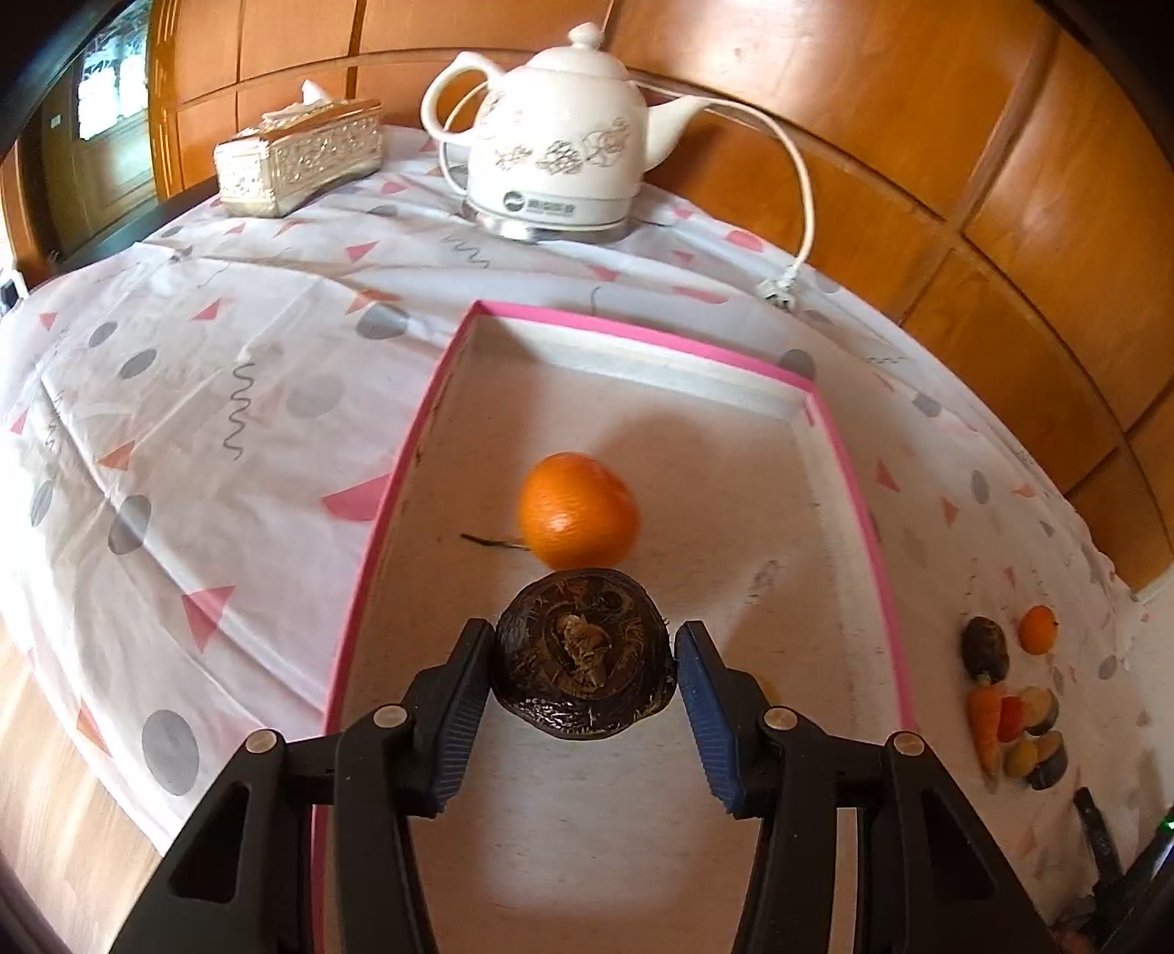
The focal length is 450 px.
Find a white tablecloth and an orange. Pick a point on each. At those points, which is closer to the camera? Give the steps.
White tablecloth: at (221, 412), depth ~ 16.2 cm
Orange: at (578, 512), depth ~ 13.2 cm
Compare the depths: 13.2 < 16.2
Closer: orange
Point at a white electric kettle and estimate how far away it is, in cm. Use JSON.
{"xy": [558, 173], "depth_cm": 25.7}
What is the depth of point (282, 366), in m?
0.184
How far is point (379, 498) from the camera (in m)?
0.158
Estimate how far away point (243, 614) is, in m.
0.119
